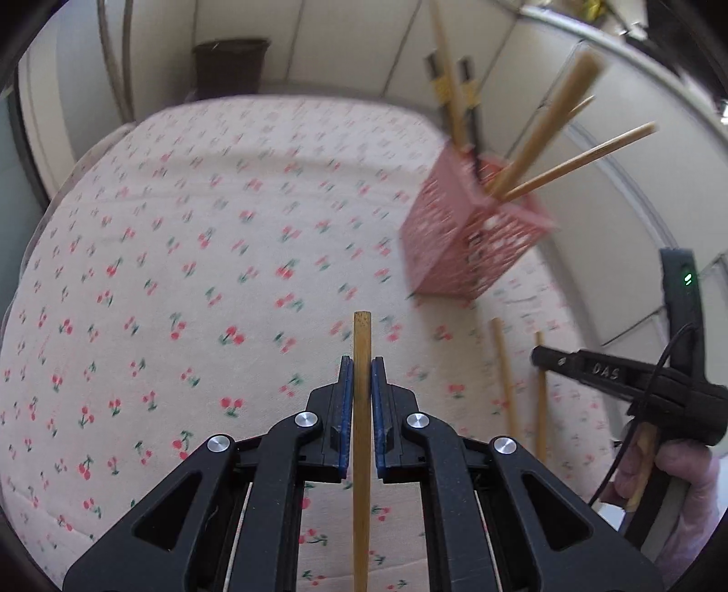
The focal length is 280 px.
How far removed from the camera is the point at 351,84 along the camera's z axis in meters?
0.90

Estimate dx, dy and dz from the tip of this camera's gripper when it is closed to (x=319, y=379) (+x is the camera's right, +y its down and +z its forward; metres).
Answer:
(-0.029, 0.018, 0.044)

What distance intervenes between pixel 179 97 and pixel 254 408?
106.2cm

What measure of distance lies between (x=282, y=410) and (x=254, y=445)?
0.316ft

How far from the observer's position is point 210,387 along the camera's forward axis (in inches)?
5.91

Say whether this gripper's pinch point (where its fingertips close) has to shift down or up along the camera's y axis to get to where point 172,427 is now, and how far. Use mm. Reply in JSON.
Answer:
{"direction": "down", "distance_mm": 45}

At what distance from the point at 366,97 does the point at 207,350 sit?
119.8 centimetres

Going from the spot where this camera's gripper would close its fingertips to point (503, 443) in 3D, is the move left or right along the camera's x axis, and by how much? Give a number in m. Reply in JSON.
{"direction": "right", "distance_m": 0.038}

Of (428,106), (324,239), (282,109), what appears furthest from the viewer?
(428,106)

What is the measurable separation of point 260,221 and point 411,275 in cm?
13.8

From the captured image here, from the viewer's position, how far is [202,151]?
0.25 metres

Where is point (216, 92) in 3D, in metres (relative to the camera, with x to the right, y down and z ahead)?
(-0.450, -0.628, 0.597)

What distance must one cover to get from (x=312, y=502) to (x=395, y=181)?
31.1cm

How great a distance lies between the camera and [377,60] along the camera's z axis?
80.8 centimetres

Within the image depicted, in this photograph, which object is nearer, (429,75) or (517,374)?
(517,374)

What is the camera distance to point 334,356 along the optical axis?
185 mm

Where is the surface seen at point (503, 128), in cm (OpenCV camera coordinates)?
(54.7, -66.0, 85.2)

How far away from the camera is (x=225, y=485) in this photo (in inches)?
1.95

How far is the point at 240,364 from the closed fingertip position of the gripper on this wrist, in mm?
85

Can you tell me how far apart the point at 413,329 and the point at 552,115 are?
0.17m

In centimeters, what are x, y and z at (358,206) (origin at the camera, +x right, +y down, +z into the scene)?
(-0.6, -9.0, 26.7)

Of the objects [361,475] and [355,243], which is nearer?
[361,475]

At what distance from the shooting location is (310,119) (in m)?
0.33

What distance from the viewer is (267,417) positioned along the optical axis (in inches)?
5.98

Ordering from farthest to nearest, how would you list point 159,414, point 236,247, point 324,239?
point 324,239
point 236,247
point 159,414

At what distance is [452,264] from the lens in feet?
0.64

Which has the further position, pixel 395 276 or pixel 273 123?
pixel 273 123
